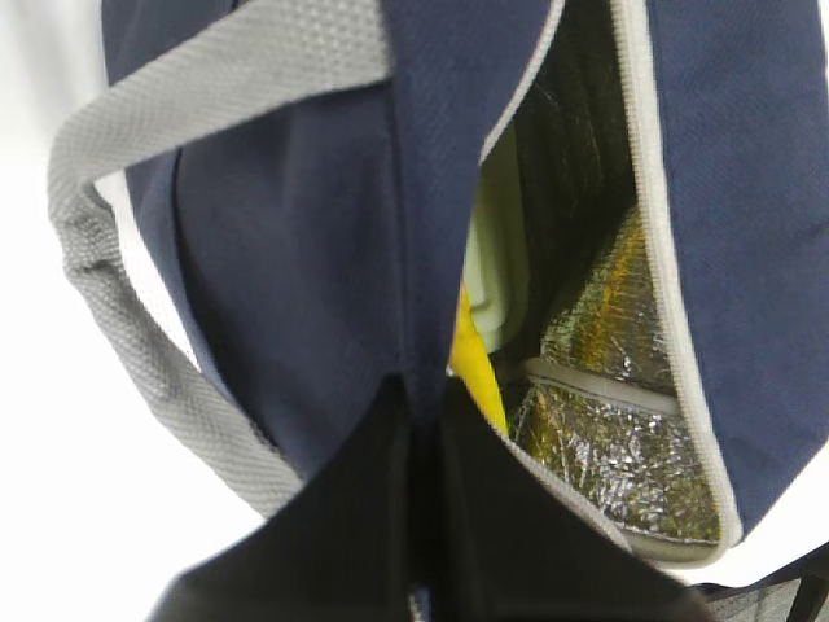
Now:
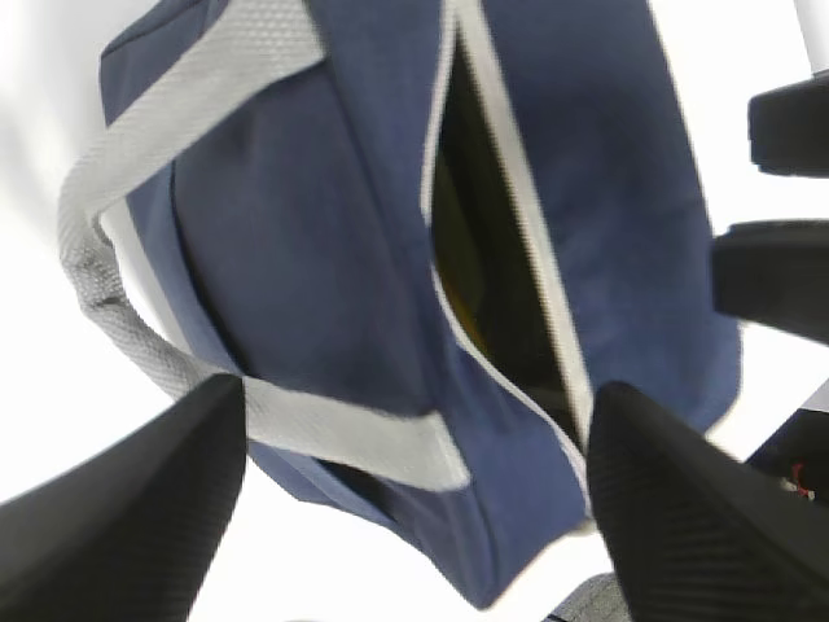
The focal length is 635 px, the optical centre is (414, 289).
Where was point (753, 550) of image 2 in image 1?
on the gripper
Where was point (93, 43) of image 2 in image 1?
out of view
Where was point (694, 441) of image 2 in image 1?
on the gripper
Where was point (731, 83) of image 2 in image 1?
out of view
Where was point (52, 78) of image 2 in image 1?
out of view
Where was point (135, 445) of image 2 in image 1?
on the gripper
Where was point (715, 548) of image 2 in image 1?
on the gripper
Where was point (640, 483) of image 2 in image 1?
on the gripper
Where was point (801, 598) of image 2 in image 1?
on the gripper
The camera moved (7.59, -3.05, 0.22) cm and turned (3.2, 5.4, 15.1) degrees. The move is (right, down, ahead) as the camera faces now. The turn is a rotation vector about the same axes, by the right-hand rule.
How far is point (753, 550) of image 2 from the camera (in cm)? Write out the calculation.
In image 1: it moves with the camera, so can't triangulate
Depth by eye ≈ 7.0 cm
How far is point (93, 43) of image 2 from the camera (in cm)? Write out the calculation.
In image 1: out of view, so can't triangulate
Depth by eye ≈ 29.8 cm
